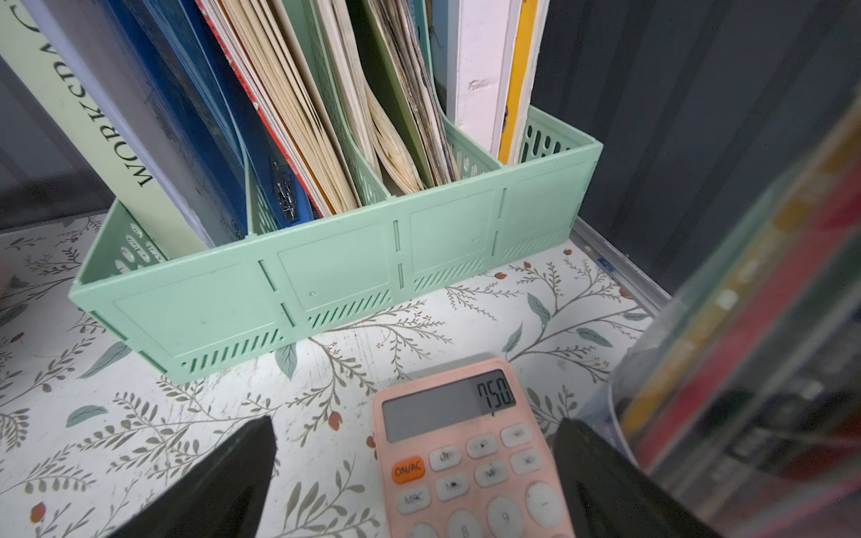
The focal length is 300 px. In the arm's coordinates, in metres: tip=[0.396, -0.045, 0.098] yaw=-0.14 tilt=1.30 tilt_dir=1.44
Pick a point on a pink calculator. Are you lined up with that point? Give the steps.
Pink calculator: pixel (471, 480)
Where the gripper would land if it went straight down: (425, 506)
Gap right in the image ≈ 0.024 m
Gap up in the image ≈ 0.010 m
Image right, in the arm's axes = (cos(yaw), sin(yaw)) = (cos(-0.14), sin(-0.14)) = (0.990, -0.140)
Image up, in the arm's axes = (-sin(yaw), cos(yaw)) = (0.140, 0.990)
Move = gap right * image right + gap up * image up = 0.024 * (0.990, -0.140) + 0.010 * (0.140, 0.990) = (0.025, 0.007) m
Goal = tip + move = (0.396, -0.045) + (0.025, 0.007) = (0.421, -0.038) m
Length of the move = sqrt(0.025^2 + 0.007^2) = 0.026 m
Lined up (within 0.02 m)? 0.026 >= 0.02, so no
